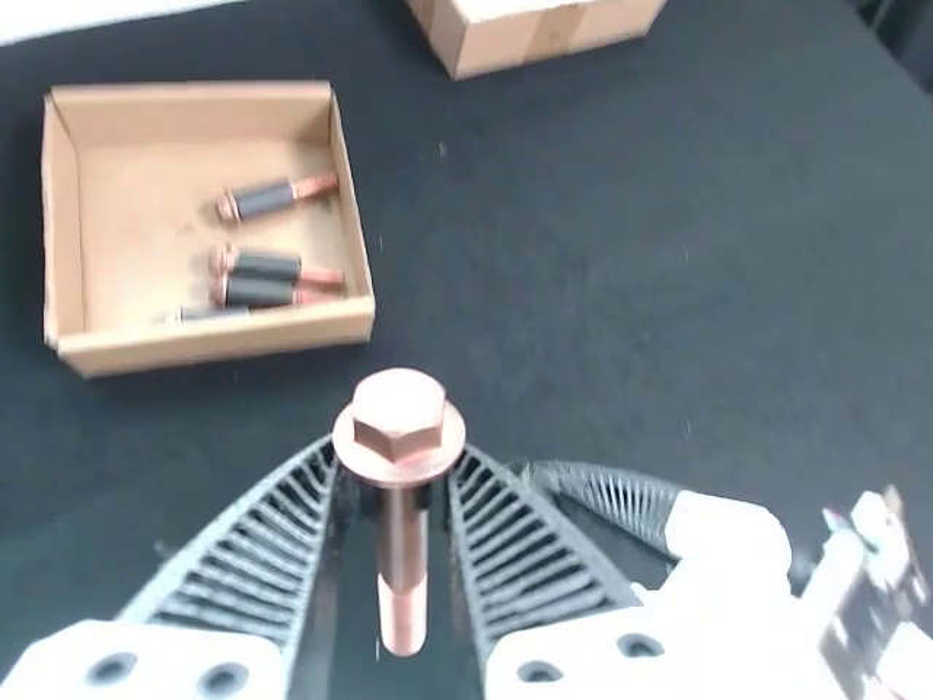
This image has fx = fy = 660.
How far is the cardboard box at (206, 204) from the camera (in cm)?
39.1
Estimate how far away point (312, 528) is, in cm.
9.8
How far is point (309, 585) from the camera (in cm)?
8.8
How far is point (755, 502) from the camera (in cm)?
40.3
